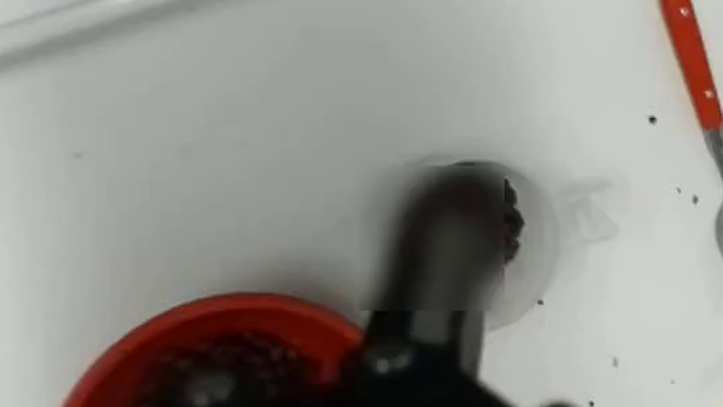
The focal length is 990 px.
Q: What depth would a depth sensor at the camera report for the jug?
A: About 0.547 m.
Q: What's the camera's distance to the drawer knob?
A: There isn't a drawer knob in this view.
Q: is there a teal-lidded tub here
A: No.
